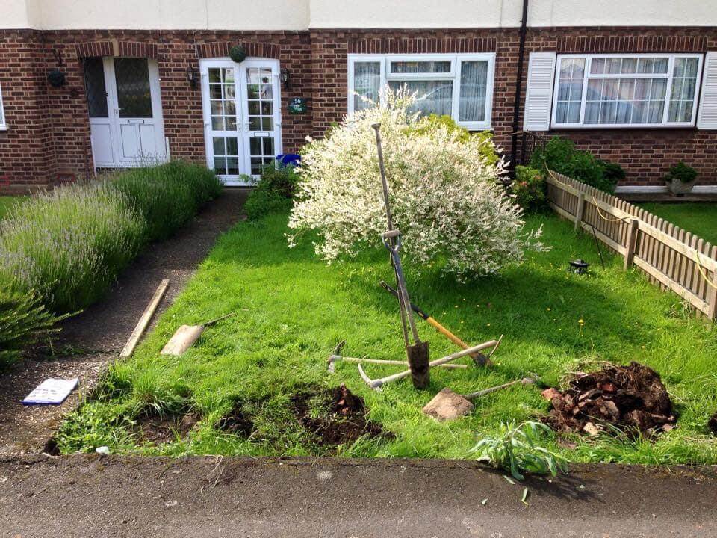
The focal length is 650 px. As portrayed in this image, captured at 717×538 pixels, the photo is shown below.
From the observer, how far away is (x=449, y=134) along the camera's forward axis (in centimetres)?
850

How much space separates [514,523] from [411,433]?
1.03 m

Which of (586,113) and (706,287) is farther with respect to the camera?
(586,113)

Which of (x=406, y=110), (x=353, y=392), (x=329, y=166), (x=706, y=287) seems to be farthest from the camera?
(x=406, y=110)

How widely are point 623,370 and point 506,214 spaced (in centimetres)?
222

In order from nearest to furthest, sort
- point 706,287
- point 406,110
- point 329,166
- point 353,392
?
1. point 353,392
2. point 706,287
3. point 329,166
4. point 406,110

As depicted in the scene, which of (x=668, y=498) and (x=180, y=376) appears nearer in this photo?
(x=668, y=498)

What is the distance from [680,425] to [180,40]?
11129 millimetres

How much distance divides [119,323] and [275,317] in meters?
1.50

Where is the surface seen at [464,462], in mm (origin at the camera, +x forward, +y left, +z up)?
(3953, -649, -1181)

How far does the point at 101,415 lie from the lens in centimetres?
450

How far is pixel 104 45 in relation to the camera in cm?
1233

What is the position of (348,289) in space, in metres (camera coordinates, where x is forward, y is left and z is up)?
(7.05, 0.11, -0.22)

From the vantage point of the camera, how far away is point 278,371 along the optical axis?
5.16 meters

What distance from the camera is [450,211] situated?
653 centimetres

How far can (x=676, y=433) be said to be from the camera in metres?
4.29

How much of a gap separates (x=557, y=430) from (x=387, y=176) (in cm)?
331

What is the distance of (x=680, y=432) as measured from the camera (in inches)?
170

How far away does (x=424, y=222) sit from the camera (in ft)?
21.8

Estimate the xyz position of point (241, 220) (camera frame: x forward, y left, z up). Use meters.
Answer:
(10.22, 1.84, 0.76)

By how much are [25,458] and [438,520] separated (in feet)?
8.25

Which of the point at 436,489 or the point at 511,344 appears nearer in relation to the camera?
the point at 436,489

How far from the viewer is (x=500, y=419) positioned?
4543 mm
